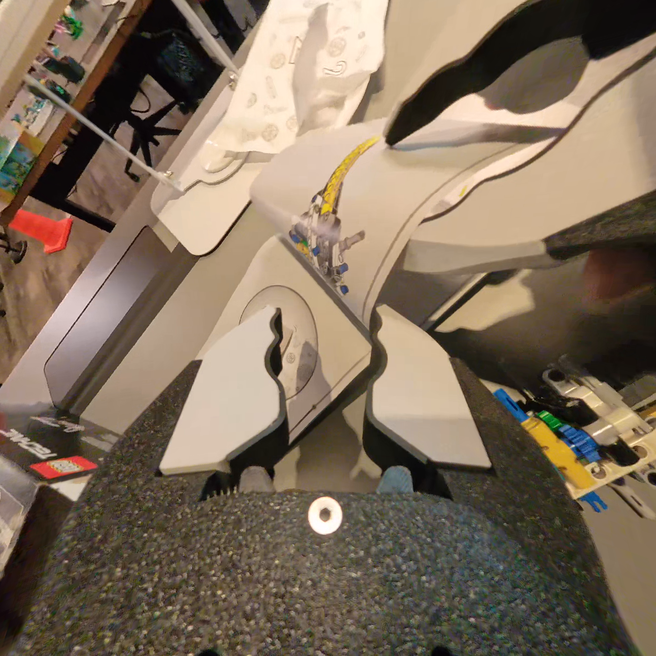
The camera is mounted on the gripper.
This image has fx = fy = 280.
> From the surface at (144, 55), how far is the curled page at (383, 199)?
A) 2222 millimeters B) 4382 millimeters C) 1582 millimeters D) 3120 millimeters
C
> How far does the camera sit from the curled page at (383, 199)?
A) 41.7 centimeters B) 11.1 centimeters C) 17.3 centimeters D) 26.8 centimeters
B
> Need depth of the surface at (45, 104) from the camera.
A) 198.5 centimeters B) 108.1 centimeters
B
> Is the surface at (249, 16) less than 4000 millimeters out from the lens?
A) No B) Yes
B
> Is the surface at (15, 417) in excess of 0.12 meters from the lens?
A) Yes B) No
A
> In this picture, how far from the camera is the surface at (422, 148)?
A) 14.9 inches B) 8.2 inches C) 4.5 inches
C
